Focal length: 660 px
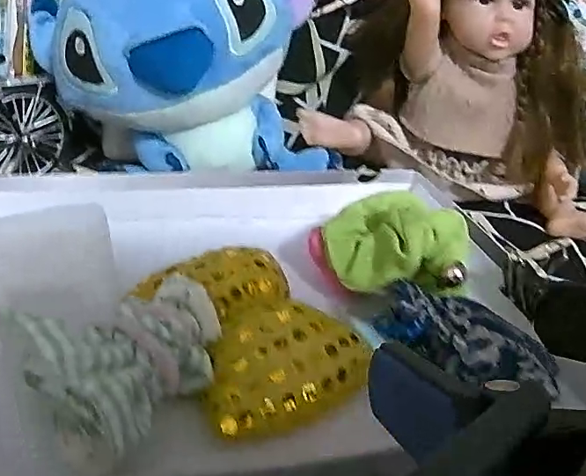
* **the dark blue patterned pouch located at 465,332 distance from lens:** 28.3 centimeters.
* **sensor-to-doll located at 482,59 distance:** 46.1 centimeters.
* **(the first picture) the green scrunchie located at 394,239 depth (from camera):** 32.7 centimeters.
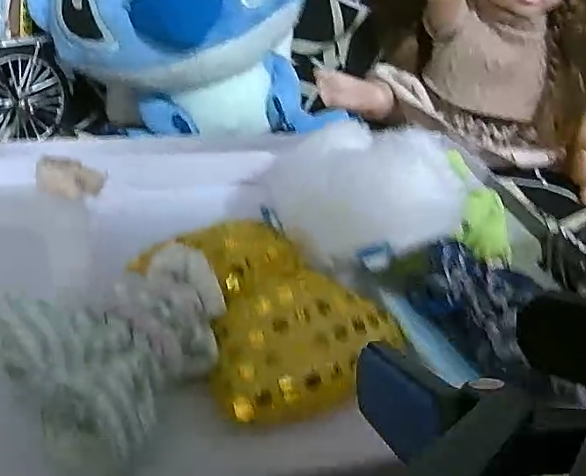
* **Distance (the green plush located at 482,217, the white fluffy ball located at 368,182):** 6.6 centimeters.
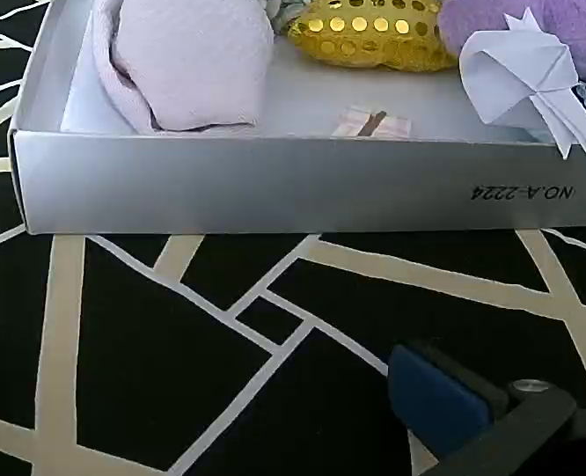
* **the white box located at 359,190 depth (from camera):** 18.7 centimeters.
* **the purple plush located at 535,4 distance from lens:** 23.5 centimeters.
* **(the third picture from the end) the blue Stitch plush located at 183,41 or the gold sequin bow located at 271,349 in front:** The gold sequin bow.
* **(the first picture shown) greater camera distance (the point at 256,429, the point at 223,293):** The point at 223,293.
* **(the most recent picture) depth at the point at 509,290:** 18.8 centimeters.
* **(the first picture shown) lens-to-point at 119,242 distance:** 36.5 centimeters.
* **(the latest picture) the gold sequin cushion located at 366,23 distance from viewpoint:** 26.1 centimeters.
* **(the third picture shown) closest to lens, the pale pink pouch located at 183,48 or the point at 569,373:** The point at 569,373.
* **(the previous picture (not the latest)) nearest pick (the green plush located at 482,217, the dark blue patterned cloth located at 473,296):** The dark blue patterned cloth.
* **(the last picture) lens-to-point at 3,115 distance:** 22.4 centimeters.
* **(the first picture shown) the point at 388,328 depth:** 29.9 centimeters.
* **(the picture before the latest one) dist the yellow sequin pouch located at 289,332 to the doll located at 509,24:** 30.5 centimeters.
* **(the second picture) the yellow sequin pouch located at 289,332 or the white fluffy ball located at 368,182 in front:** The yellow sequin pouch.
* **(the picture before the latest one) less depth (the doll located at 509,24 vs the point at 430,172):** The point at 430,172.
